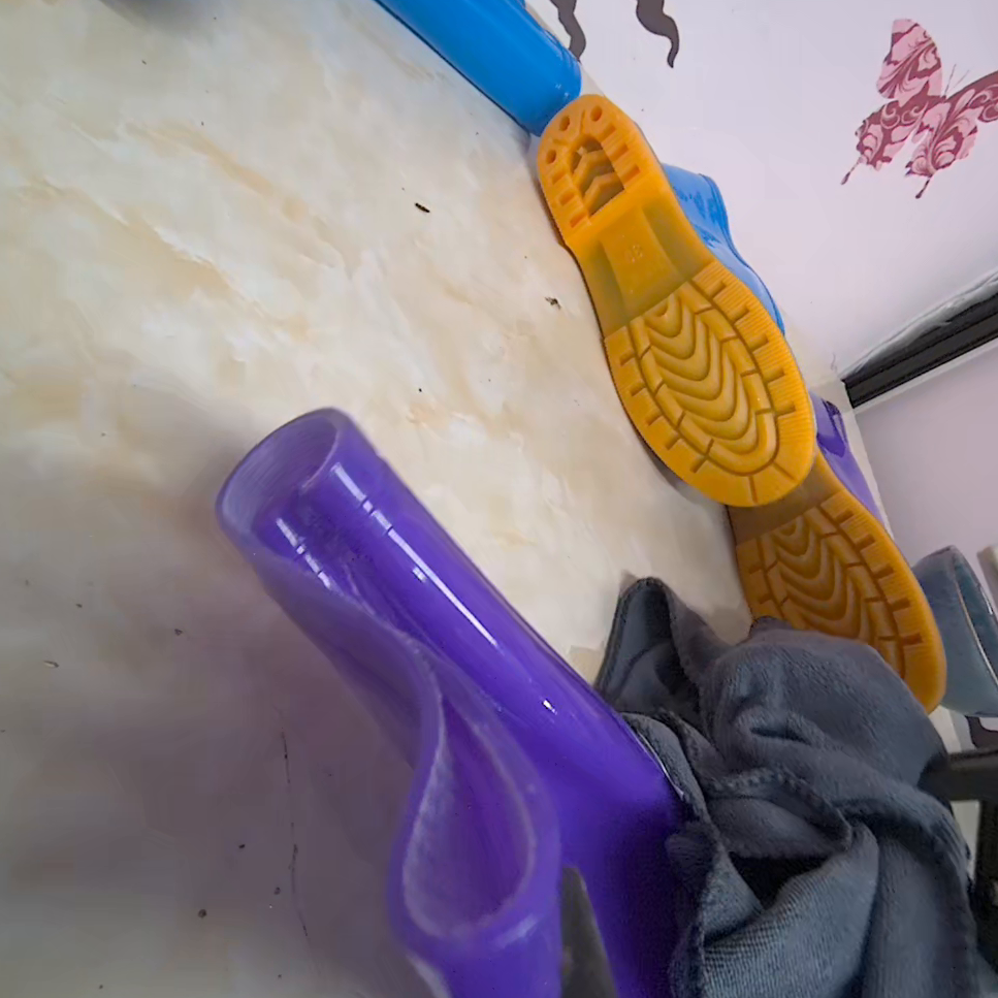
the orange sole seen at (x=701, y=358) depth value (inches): 14
